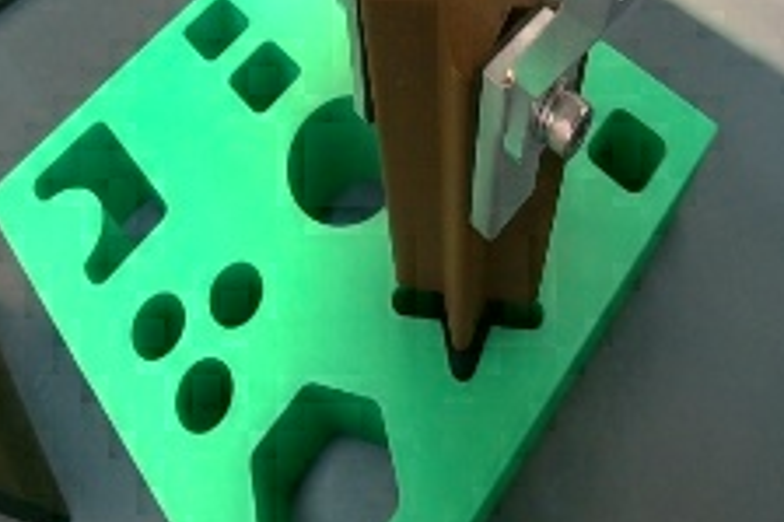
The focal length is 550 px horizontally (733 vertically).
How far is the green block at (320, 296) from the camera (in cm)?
23.1
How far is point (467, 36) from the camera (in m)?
0.121
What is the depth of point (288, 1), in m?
0.275
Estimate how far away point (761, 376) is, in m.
0.235
